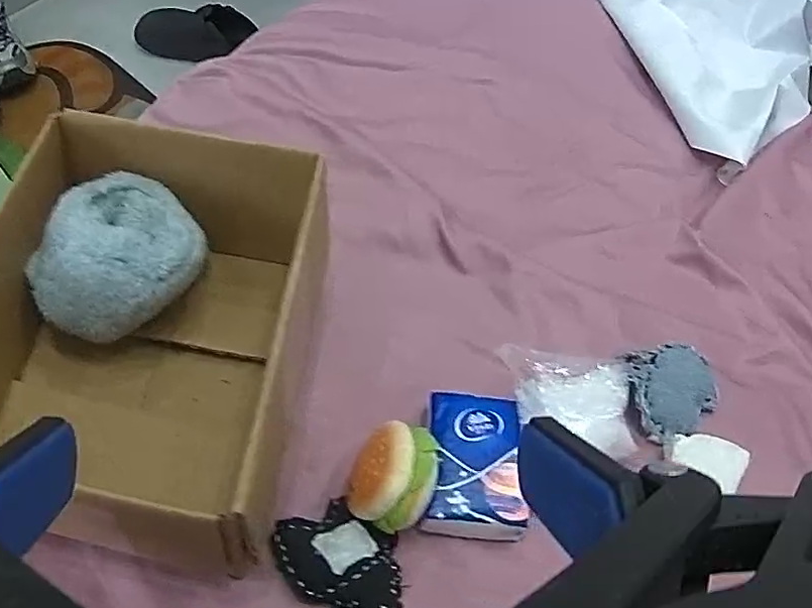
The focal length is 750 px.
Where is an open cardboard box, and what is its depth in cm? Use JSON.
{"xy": [279, 352], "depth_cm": 30.5}
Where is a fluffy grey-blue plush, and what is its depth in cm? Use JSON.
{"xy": [115, 271], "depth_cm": 35.8}
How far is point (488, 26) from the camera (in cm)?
61.7
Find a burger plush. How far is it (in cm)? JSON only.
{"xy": [392, 473], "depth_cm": 31.9}
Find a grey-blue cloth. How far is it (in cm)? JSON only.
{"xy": [675, 387], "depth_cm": 37.1}
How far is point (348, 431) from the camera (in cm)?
38.3
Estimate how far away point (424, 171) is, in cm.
50.2
